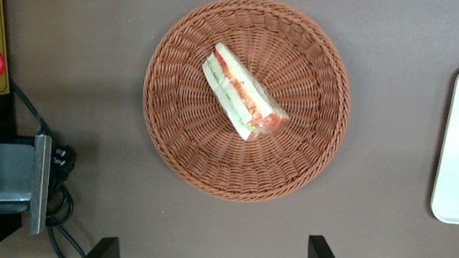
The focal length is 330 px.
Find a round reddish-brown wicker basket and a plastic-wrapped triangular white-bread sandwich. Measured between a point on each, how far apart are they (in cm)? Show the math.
Round reddish-brown wicker basket: at (281, 45), depth ≈ 48.6 cm
Plastic-wrapped triangular white-bread sandwich: at (255, 114), depth ≈ 39.3 cm
Difference in the image plane ≈ 10.8 cm
Depth difference = 48.6 - 39.3 = 9.3 cm
Total distance = sqrt(difference in the image plane^2 + depth difference^2) = sqrt(10.8^2 + 9.3^2) = 14.3 cm
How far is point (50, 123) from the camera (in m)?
0.526
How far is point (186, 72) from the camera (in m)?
0.496
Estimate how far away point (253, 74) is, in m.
0.487
